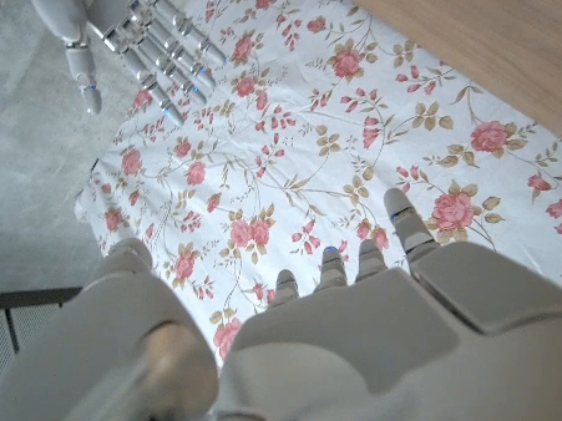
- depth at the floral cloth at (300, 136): 23 in.
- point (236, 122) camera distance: 26 in.
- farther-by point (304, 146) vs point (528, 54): 9 in.
